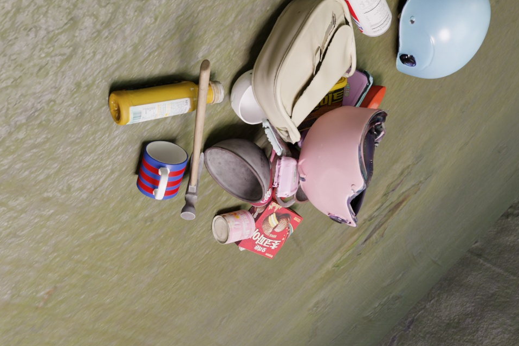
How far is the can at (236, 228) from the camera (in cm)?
112.5
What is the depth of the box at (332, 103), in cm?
113.0
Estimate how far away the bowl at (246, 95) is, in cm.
92.2
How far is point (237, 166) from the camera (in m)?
0.94
